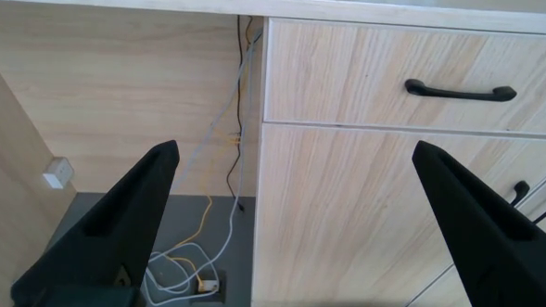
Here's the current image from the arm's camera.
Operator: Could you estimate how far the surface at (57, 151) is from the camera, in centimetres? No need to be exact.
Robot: 113 cm
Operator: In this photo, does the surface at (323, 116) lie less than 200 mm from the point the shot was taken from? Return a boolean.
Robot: false
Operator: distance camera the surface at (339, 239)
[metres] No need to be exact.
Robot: 0.60 m
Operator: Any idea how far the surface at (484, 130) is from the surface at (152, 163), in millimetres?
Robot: 428 mm
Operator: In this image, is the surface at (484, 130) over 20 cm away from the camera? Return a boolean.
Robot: true
